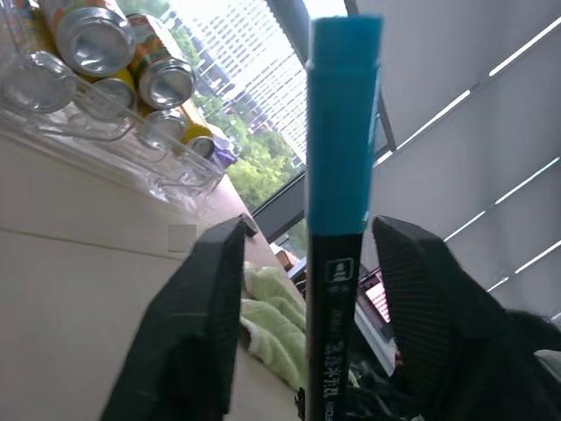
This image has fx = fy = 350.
Question: Checking: how far is pixel (x=282, y=277) from my camera right now?
Answer: 58.9 cm

Question: Which of these is closer to the viewer: pixel (x=34, y=124) or pixel (x=121, y=120)?
Answer: pixel (x=34, y=124)

Question: Need the closer of pixel (x=91, y=90) and pixel (x=102, y=162) to the camera.
Answer: pixel (x=91, y=90)

